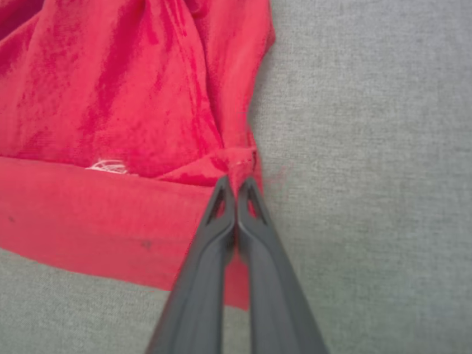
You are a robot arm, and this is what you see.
Depth-wise, the point at (182, 24) or the point at (288, 278): which comes first?
A: the point at (182, 24)
B: the point at (288, 278)
Answer: B
How far is the shirt seen at (100, 108) from where the picture was taken?
A: 17.3 cm
B: 8.8 cm
C: 4.5 cm
Answer: A
Tell me the distance from the viewpoint to the point at (151, 148).
A: 16.3 cm
B: 9.9 cm
Answer: A
Give the 3D distance separating the point at (288, 278) and the shirt seen at (100, 108).
A: 9.2 cm
B: 5.2 cm
C: 16.3 cm
D: 28.7 cm
Answer: C
